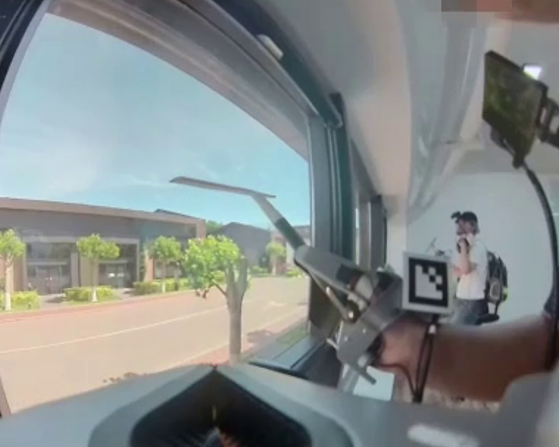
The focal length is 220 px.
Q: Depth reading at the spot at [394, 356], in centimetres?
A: 22.1
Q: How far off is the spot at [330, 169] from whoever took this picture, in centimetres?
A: 73.2
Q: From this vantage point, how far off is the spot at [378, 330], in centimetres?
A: 23.0
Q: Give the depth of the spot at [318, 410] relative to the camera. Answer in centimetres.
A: 6.2
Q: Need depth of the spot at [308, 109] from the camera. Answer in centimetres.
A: 74.4
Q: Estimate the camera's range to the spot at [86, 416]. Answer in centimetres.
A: 3.4
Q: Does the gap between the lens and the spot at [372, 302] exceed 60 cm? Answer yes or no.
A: No
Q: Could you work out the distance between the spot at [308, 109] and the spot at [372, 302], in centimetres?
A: 68.3
